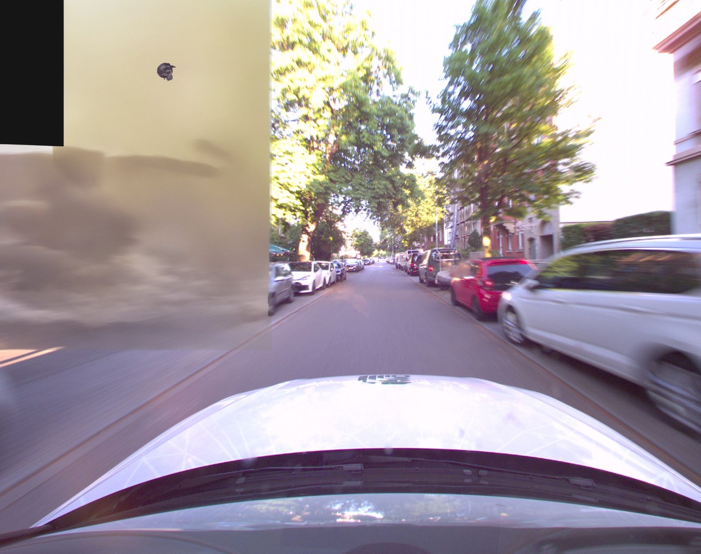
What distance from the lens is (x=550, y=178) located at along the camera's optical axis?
10351 mm

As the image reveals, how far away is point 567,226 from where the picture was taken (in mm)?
18257

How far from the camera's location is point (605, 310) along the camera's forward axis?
10.5 ft

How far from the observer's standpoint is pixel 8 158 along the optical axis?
6402 millimetres

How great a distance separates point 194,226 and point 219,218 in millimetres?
5014

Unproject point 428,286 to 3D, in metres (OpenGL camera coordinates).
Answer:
(4.11, -0.48, -16.35)

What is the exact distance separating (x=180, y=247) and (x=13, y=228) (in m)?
18.0

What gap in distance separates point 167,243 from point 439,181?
63.5 feet

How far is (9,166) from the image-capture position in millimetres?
6483

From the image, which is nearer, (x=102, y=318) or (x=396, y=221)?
(x=102, y=318)

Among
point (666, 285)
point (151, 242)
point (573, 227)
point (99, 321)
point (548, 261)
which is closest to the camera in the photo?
point (666, 285)

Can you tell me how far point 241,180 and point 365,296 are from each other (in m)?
7.98

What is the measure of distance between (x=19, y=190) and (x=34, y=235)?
1.84 metres

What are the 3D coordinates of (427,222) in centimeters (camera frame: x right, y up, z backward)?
(1012, 700, -4039)

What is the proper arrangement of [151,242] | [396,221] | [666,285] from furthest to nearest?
[396,221]
[151,242]
[666,285]

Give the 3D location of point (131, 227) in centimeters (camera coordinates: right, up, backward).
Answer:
(-1284, 298, -2018)

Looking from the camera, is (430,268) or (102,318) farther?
(430,268)

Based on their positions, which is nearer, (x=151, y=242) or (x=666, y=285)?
(x=666, y=285)

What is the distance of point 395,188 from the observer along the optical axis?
2016cm

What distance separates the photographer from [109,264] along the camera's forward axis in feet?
52.9

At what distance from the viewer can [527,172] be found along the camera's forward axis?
10255mm

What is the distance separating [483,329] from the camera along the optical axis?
6.52 meters

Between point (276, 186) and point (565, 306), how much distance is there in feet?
43.0
